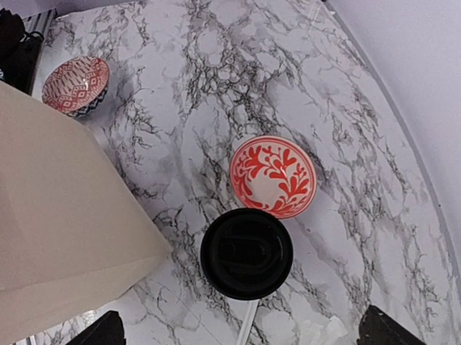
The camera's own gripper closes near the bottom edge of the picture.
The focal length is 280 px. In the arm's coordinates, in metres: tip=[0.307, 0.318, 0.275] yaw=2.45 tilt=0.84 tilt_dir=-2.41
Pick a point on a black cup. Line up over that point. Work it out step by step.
Black cup: at (247, 247)
Where the gripper would land: (207, 305)
Error right in the image ≈ 0.029 m
Error up in the image ≈ 0.057 m
Image right, in the arm's axes = (cos(yaw), sin(yaw)) = (cos(2.45), sin(2.45)) = (-0.770, 0.638)
Image up, in the arm's axes = (-sin(yaw), cos(yaw)) = (-0.638, -0.770)
Move = error right · image right + error up · image up = 0.029 · (-0.770, 0.638) + 0.057 · (-0.638, -0.770) = (-0.059, -0.025) m
Target = tip + move = (0.307, 0.318) + (-0.059, -0.025) = (0.248, 0.293) m
Distance to move = √((-0.059)² + (-0.025)²) = 0.064 m
Already lined up (within 0.02 m)? 0.064 ≥ 0.02, so no
